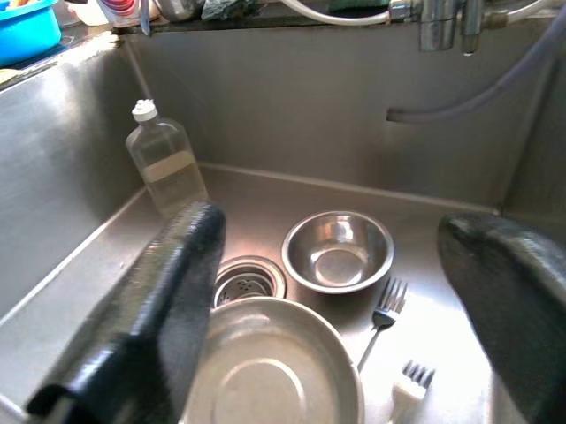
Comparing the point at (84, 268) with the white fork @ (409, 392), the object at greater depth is the point at (84, 268).
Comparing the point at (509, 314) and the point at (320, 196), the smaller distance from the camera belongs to the point at (509, 314).
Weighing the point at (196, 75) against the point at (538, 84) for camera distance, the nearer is the point at (538, 84).
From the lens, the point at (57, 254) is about 48.1 centimeters away.
